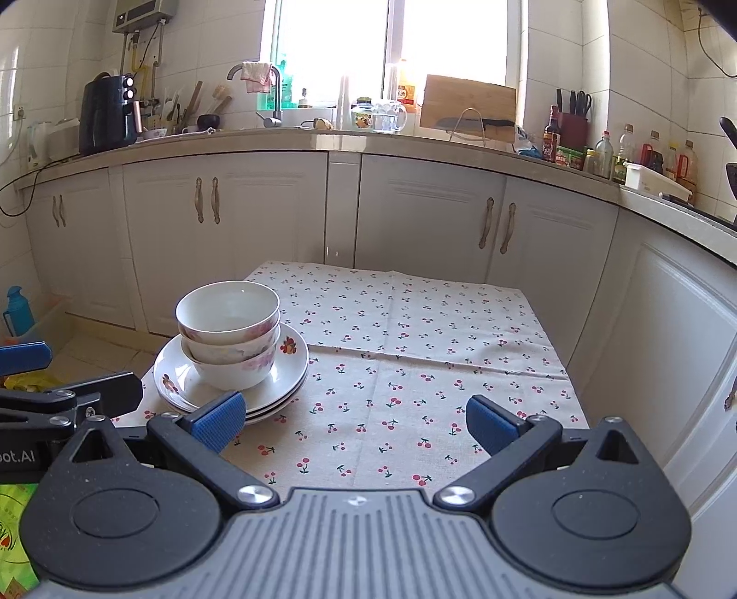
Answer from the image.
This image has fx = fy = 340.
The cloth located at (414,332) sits 52.1 cm from the camera.
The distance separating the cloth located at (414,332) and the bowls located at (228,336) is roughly 30.4 cm.
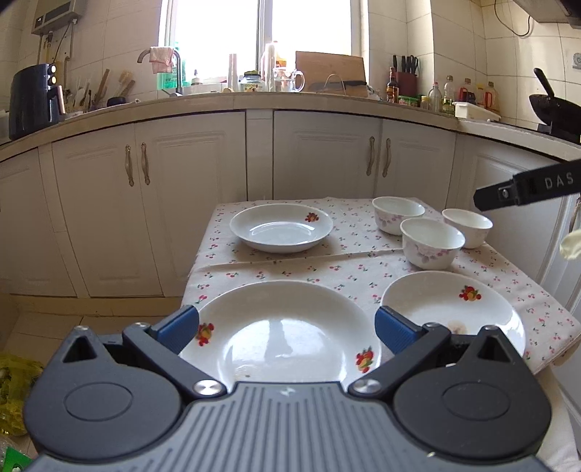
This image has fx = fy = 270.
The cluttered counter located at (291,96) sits 73.2 cm from the camera.
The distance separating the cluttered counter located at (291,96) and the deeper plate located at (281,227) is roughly 45.9 cm.
